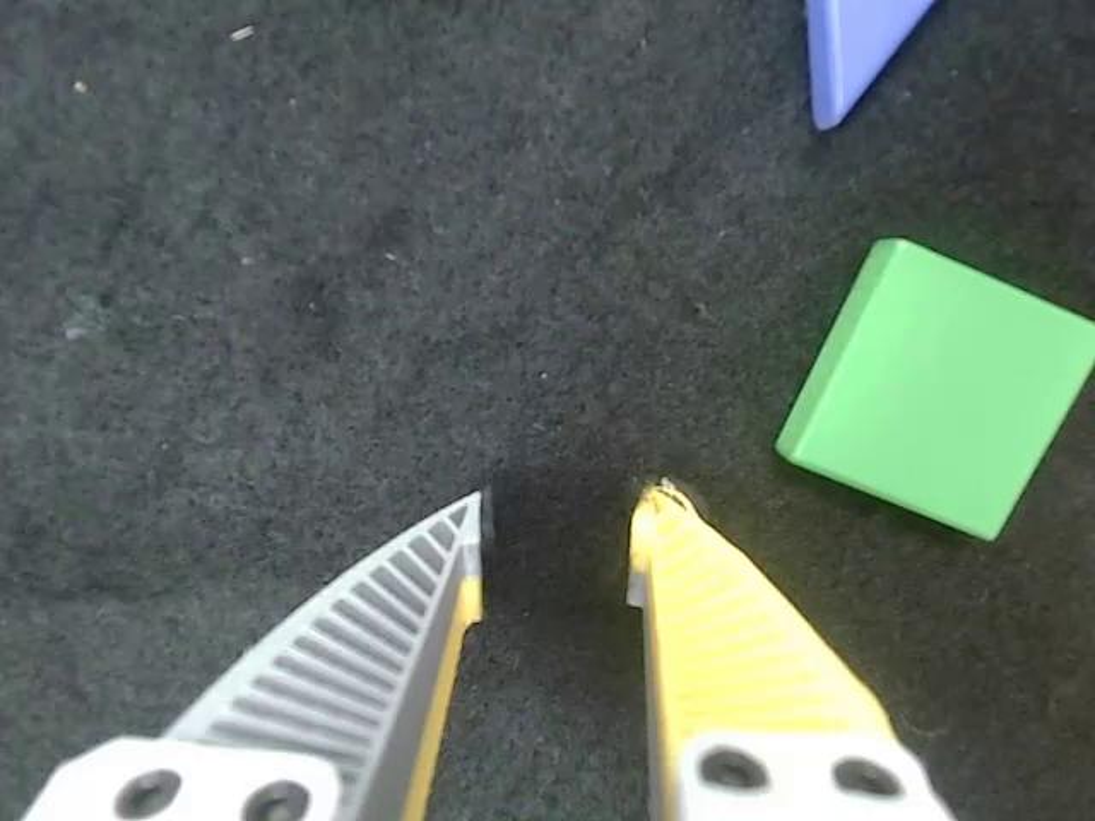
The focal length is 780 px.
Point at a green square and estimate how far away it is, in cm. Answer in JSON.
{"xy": [943, 385], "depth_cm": 12.6}
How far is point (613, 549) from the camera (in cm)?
14.5
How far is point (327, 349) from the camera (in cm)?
14.0
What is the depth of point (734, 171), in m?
0.129
